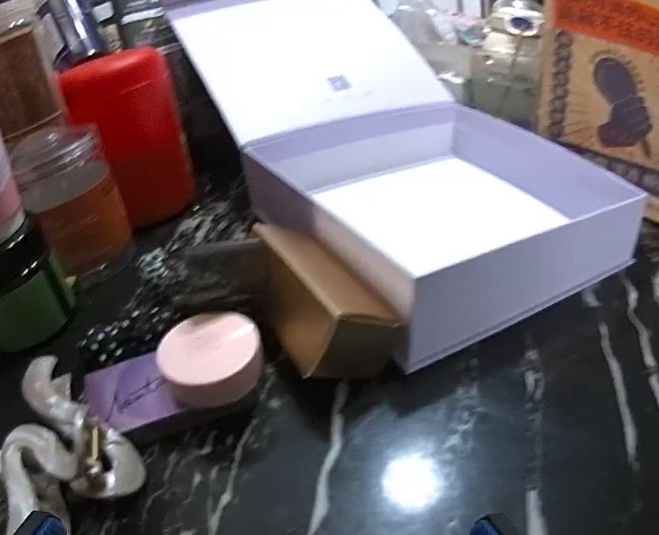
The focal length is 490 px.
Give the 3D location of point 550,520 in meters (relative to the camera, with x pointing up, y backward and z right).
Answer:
(-0.102, -0.174, 0.100)

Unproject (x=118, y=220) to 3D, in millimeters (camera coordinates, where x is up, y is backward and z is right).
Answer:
(42, -350, -160)

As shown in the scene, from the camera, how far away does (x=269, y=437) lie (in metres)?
0.22

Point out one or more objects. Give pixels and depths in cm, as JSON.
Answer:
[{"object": "open lilac box", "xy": [444, 206], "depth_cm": 39.5}]

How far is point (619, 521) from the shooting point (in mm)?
168

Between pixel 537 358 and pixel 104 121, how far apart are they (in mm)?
349

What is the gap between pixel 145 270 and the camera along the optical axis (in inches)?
11.64

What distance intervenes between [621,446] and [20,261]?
0.36 meters

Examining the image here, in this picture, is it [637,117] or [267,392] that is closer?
[267,392]

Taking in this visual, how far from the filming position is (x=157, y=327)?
267 mm

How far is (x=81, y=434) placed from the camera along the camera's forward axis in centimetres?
17.1

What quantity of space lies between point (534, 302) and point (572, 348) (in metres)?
0.04

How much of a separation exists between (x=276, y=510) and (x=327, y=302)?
95 millimetres

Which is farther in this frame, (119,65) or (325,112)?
(325,112)

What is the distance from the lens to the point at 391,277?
23.8 centimetres

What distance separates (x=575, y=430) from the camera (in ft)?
0.69

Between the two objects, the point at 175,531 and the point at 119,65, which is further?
the point at 119,65

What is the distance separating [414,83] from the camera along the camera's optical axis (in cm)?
45.6
